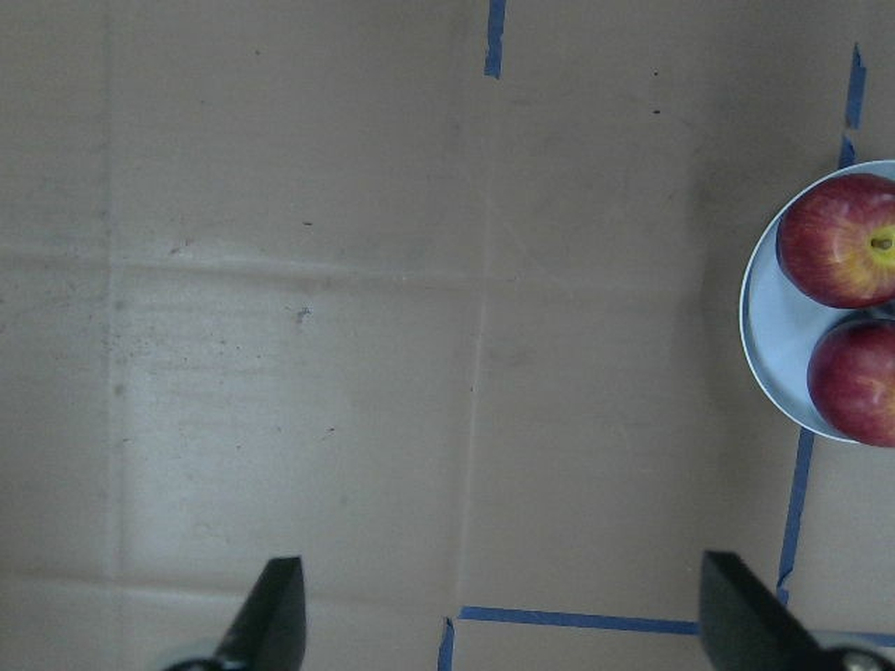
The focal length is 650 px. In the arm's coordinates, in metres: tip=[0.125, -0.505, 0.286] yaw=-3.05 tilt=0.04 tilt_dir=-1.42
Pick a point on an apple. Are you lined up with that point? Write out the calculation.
Apple: at (836, 231)
Where the gripper would land: (472, 394)
Gap right in the picture ≈ 0.203 m
Gap up in the picture ≈ 0.099 m
Picture right, in the arm's axes = (cos(yaw), sin(yaw)) = (cos(-3.05), sin(-3.05)) = (-0.996, -0.091)
Picture up, in the arm's axes = (-sin(yaw), cos(yaw)) = (0.091, -0.996)
Move = gap right · picture right + gap up · picture up = 0.203 · (-0.996, -0.091) + 0.099 · (0.091, -0.996) = (-0.193, -0.117) m
Goal = tip + move = (0.125, -0.505) + (-0.193, -0.117) = (-0.068, -0.622) m
Length of the move = √((-0.193)² + (-0.117)²) = 0.226 m
Lined up (within 0.02 m)? 0.226 ≥ 0.02, so no
